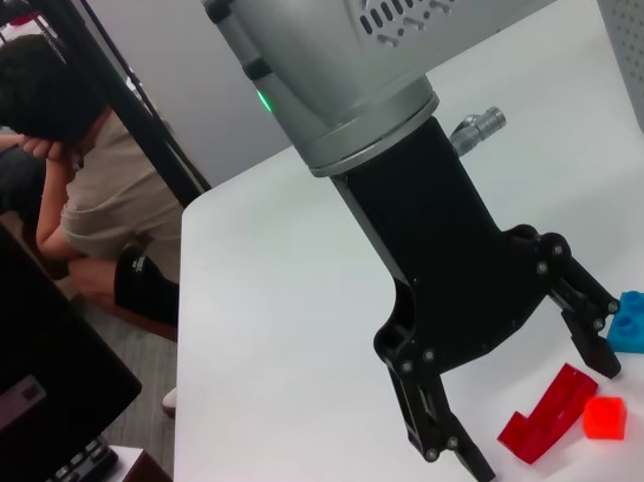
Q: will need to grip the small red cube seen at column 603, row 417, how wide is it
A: Something like 1.7 centimetres.
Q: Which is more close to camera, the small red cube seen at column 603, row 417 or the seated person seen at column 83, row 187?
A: The small red cube is nearer the lens.
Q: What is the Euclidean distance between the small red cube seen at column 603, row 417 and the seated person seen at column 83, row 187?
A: roughly 124.5 centimetres
